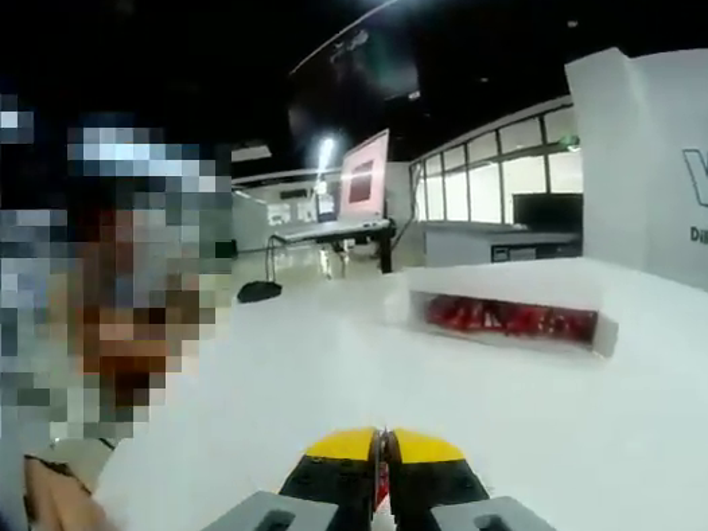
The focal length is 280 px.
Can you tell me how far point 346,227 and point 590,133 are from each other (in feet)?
8.358

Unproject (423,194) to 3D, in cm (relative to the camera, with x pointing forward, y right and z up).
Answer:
(540.3, 134.2, 143.5)

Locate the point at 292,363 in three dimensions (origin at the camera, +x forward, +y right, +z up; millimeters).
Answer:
(296, -70, -107)

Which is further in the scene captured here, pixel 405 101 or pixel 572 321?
pixel 405 101

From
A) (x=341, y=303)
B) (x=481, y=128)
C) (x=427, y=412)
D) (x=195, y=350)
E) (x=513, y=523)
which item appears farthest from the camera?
(x=481, y=128)

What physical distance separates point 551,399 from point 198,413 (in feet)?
1.020

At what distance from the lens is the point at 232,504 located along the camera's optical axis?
0.373ft

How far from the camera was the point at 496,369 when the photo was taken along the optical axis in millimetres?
240

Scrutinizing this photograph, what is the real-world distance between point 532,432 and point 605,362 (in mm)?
153

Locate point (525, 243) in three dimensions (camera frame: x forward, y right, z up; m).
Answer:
(1.982, 1.363, 0.203)

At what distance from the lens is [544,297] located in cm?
26.5

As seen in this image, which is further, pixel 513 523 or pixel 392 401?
pixel 392 401

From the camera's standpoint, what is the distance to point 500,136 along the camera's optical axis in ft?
11.818

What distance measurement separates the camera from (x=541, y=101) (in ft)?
8.477

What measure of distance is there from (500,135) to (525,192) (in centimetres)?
104.2

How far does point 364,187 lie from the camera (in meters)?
0.786

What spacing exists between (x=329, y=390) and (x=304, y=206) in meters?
4.865

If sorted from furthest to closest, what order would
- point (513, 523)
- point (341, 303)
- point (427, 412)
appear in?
point (341, 303)
point (427, 412)
point (513, 523)

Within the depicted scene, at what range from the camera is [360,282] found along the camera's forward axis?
64.2cm

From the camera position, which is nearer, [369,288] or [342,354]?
[342,354]

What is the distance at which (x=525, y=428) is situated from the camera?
0.153 m

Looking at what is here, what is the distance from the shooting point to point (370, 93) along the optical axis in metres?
0.637

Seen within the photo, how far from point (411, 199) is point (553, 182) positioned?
2958mm
